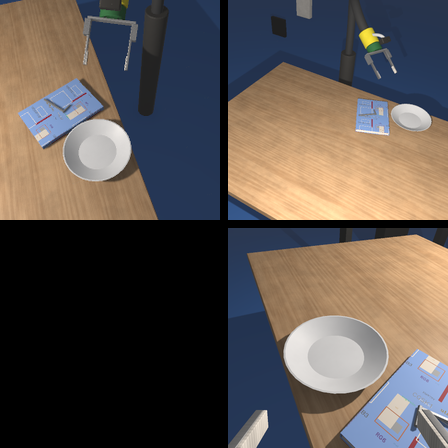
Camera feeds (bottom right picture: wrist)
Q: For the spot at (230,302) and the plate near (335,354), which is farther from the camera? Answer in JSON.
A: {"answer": "spot at (230,302)"}
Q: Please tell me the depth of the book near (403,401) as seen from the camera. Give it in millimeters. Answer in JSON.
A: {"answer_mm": 285}
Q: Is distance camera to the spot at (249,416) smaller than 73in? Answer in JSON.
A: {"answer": true}
